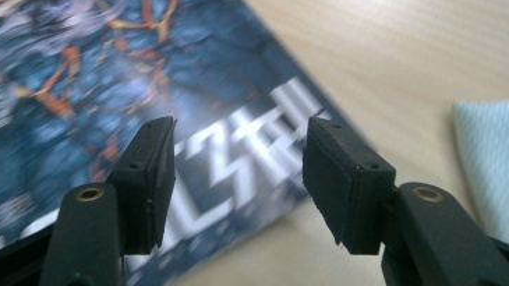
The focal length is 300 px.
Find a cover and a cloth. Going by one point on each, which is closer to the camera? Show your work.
Cover: at (84, 42), depth ≈ 18.1 cm
Cloth: at (481, 117), depth ≈ 13.8 cm
Comparison: 13.8 < 18.1
Closer: cloth
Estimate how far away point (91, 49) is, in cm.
17.8
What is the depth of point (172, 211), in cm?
13.8
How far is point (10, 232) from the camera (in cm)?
13.7
